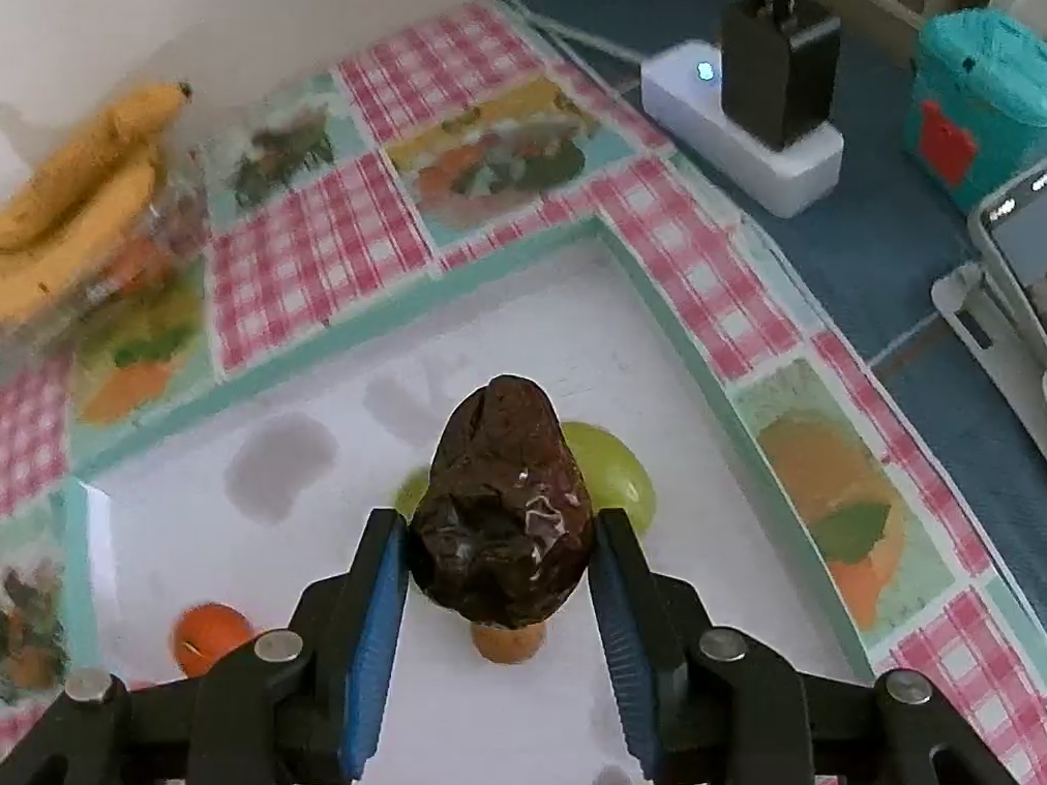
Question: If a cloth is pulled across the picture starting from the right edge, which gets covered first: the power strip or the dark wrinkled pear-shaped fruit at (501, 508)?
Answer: the power strip

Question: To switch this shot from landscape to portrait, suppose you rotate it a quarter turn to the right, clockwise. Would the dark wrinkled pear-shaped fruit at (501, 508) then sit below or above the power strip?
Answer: above

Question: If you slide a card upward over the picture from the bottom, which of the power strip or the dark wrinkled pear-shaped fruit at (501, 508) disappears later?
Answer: the power strip

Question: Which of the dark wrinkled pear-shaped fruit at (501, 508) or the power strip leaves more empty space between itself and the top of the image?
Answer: the dark wrinkled pear-shaped fruit

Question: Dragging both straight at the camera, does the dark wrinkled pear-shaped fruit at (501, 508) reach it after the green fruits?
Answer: no

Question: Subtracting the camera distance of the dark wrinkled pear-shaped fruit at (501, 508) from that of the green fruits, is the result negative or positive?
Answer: positive

